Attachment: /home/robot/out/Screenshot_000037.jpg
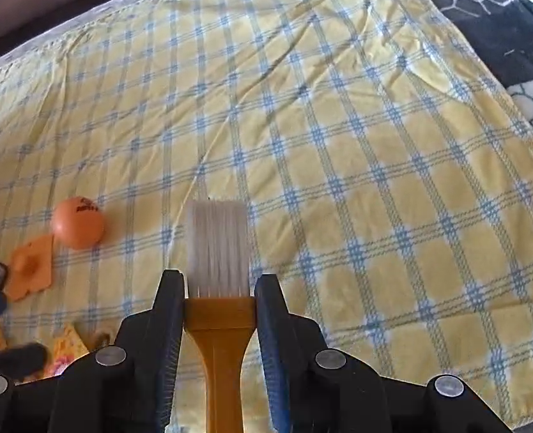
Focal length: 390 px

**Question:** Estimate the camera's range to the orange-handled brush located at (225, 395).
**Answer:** About 9.3 cm

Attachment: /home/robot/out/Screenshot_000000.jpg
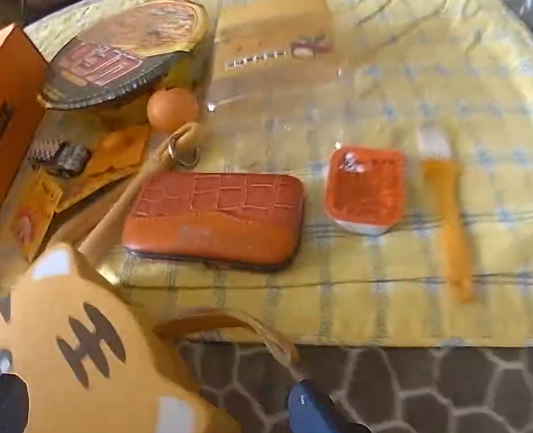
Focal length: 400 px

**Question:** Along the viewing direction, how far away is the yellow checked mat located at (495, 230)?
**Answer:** About 20.7 cm

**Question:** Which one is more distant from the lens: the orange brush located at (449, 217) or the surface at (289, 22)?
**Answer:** The surface at (289, 22)

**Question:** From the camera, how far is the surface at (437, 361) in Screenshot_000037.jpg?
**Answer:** About 18.1 cm

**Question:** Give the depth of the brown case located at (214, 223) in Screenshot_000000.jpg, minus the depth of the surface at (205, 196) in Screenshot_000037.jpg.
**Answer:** -4.9 cm

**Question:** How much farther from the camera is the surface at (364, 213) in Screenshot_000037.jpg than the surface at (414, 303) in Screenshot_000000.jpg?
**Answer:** 4.1 cm

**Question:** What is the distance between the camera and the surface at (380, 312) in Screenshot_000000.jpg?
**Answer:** About 19.4 cm

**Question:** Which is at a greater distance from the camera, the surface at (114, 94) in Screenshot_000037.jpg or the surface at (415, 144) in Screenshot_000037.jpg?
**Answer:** The surface at (114, 94) in Screenshot_000037.jpg

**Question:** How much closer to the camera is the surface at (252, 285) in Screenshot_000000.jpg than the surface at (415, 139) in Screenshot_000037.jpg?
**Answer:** 3.5 cm

